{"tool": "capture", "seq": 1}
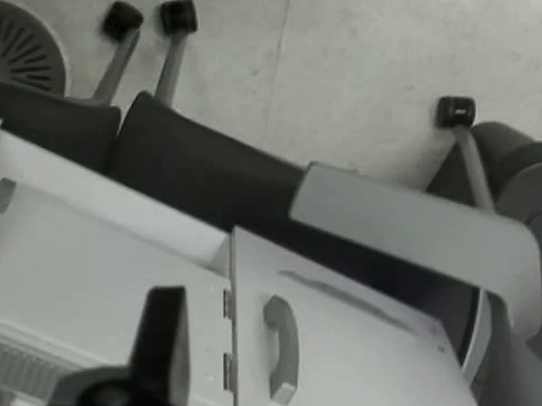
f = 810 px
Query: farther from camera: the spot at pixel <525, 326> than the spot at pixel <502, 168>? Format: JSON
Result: {"result": false}
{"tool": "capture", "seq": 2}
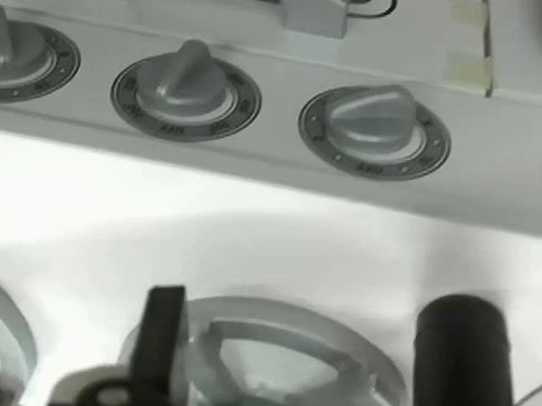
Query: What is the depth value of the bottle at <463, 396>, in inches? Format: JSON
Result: {"result_in": 10.7}
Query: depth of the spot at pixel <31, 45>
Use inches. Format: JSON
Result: {"result_in": 12.8}
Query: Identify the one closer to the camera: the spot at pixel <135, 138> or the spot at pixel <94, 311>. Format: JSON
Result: {"result": "spot at pixel <135, 138>"}
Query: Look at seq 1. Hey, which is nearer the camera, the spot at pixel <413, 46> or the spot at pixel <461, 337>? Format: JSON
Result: {"result": "spot at pixel <461, 337>"}
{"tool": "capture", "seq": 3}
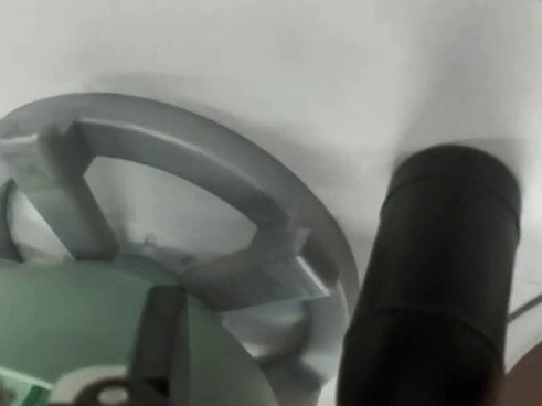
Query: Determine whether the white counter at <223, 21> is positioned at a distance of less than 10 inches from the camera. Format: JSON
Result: {"result": true}
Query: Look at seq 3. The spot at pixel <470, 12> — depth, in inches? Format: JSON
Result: {"result_in": 6.8}
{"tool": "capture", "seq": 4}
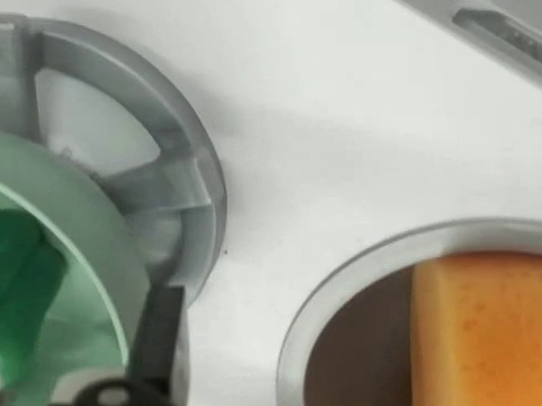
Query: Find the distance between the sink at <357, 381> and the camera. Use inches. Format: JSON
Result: {"result_in": 12.1}
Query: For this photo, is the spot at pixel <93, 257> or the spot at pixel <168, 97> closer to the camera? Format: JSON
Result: {"result": "spot at pixel <93, 257>"}
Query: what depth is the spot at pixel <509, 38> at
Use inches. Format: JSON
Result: {"result_in": 11.0}
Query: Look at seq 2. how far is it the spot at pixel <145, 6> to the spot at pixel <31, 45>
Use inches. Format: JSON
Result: {"result_in": 2.5}
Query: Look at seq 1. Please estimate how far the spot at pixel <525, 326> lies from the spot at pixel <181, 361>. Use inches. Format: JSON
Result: {"result_in": 24.2}
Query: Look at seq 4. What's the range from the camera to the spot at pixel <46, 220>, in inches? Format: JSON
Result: {"result_in": 8.3}
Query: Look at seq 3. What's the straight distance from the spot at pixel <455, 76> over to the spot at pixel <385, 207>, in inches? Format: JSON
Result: {"result_in": 1.4}
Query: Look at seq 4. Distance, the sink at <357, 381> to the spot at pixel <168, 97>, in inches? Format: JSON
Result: {"result_in": 5.1}
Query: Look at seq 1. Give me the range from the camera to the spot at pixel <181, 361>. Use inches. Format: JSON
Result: {"result_in": 5.6}
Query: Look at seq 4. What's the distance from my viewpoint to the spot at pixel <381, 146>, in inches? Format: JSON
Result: {"result_in": 10.5}
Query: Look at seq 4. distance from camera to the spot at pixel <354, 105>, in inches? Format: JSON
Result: {"result_in": 10.4}
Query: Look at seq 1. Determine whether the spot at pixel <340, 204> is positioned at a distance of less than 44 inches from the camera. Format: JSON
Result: {"result": true}
